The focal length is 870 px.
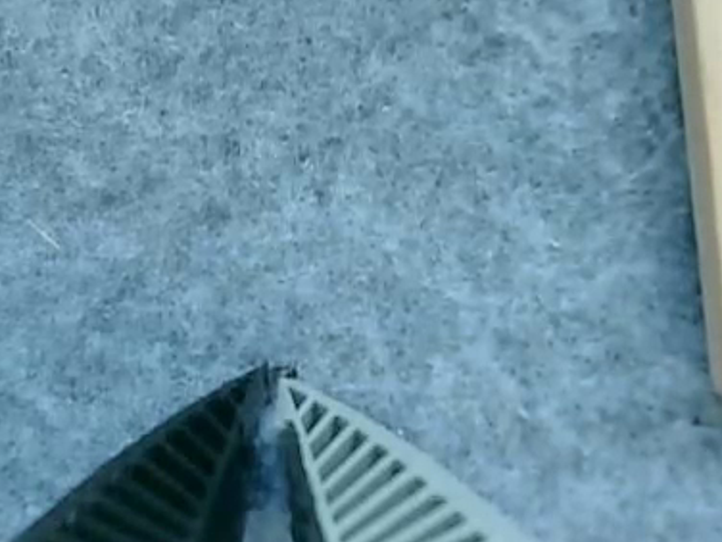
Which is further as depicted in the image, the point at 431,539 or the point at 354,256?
the point at 354,256

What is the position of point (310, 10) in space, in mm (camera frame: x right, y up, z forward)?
(-8, 40, 133)

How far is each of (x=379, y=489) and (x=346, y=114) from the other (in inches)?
2.31

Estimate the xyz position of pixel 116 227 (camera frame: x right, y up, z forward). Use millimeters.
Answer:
(-38, 7, 132)

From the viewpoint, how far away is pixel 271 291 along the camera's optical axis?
5.17 inches

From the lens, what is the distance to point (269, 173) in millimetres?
132

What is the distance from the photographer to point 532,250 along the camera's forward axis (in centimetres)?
13.0

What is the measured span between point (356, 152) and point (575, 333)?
1.65 inches

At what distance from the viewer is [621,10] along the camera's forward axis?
13.2 cm

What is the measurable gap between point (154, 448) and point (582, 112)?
7.8 cm

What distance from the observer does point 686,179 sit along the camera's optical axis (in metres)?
0.131

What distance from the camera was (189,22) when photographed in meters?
0.133

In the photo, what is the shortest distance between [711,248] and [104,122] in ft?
0.297

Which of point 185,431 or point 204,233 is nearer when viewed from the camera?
point 185,431

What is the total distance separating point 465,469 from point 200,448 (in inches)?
1.60

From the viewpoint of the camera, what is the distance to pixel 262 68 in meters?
0.133

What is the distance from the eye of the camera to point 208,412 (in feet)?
0.381

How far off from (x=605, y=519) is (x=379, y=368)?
3.9cm

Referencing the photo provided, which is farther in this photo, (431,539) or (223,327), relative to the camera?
(223,327)

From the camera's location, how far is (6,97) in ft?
0.436

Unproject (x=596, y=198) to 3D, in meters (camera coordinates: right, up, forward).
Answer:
(0.035, 0.011, 0.131)
